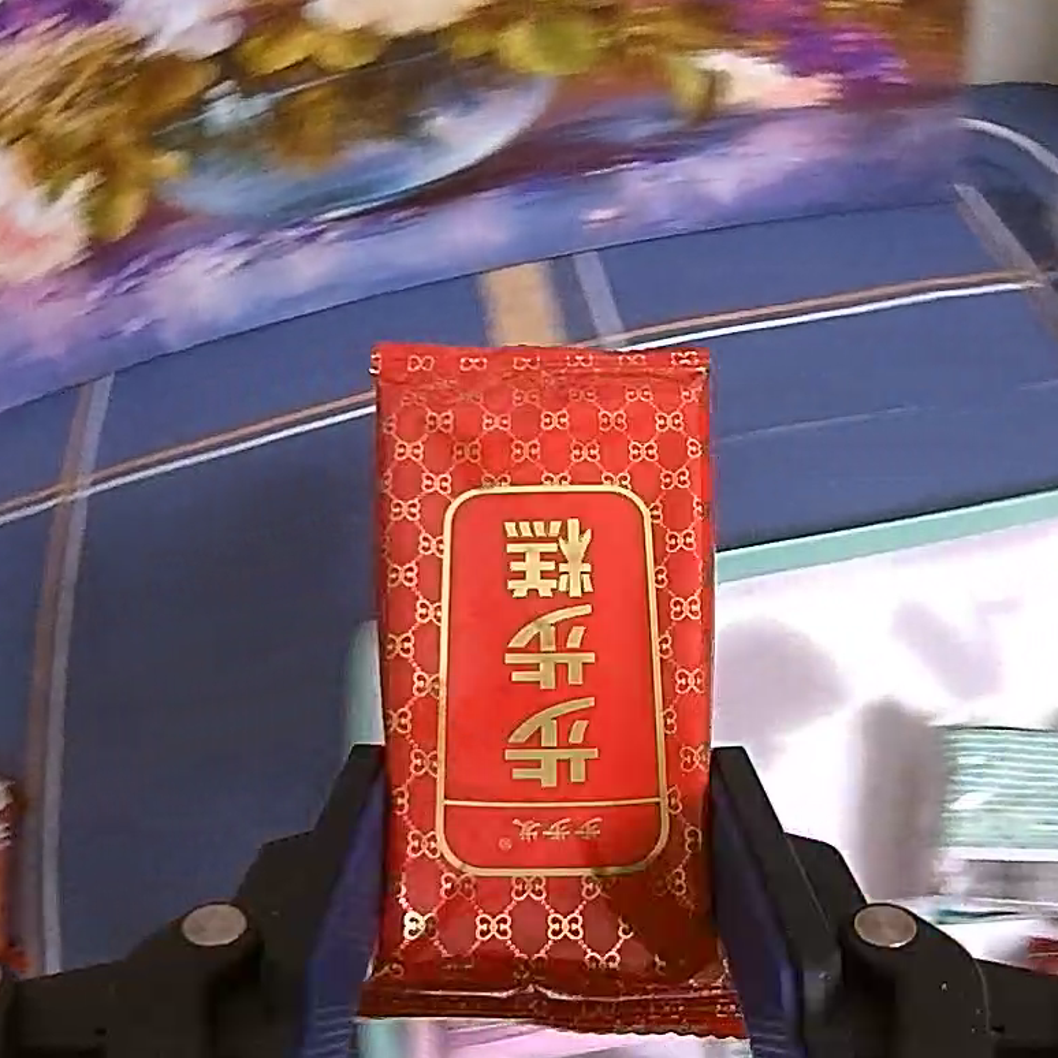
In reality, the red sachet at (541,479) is 1.9 inches wide.
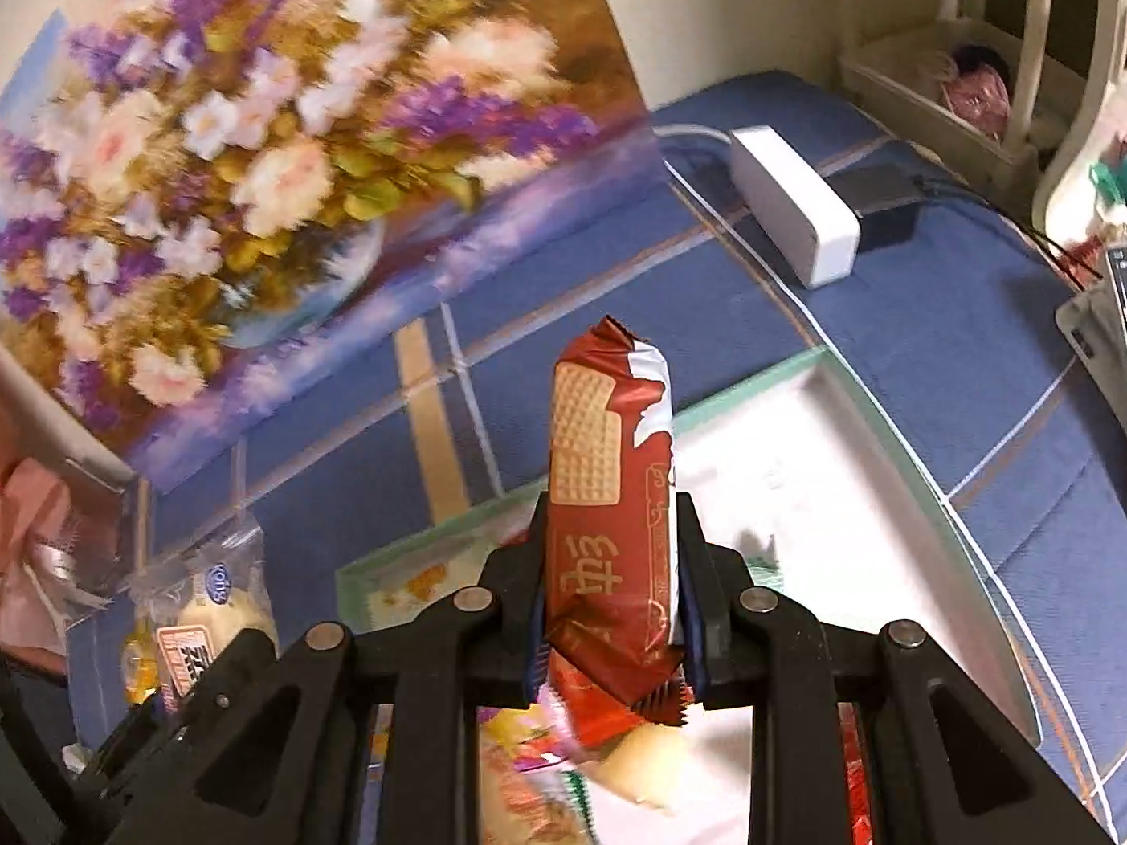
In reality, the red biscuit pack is 0.9 inches wide.
